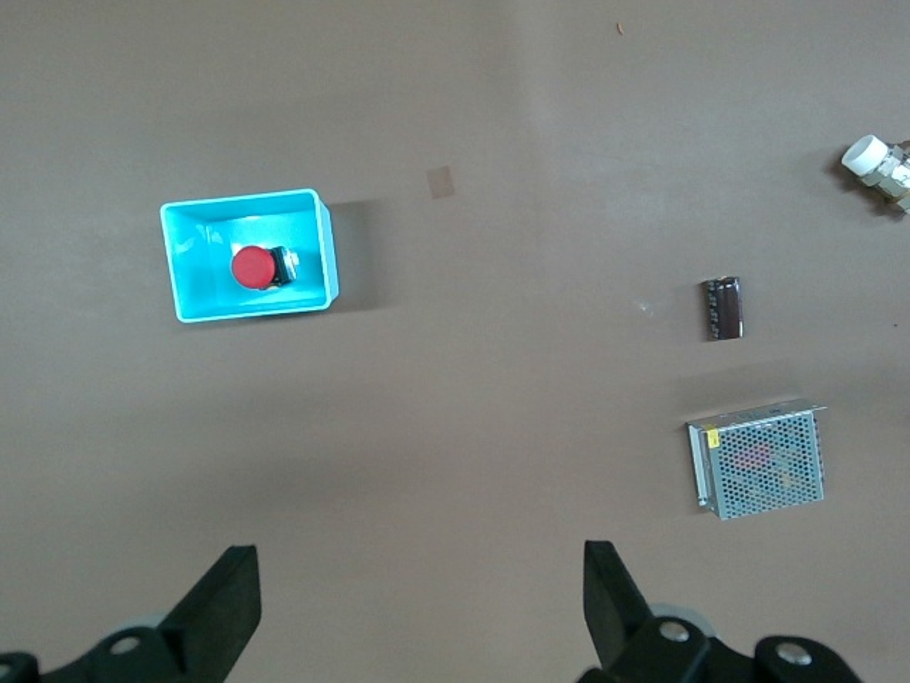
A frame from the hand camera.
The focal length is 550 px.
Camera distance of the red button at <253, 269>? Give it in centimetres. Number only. 49.3
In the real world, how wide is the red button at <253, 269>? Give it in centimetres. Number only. 4.0
